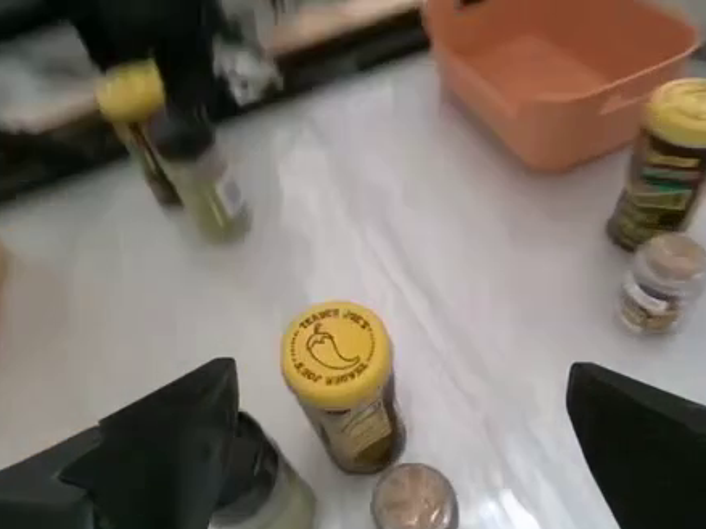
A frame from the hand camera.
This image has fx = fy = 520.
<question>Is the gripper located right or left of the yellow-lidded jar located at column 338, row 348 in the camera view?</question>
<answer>Right</answer>
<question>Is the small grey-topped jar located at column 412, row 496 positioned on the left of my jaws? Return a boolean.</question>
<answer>False</answer>
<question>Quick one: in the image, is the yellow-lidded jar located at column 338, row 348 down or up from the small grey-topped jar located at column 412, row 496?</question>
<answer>Up</answer>
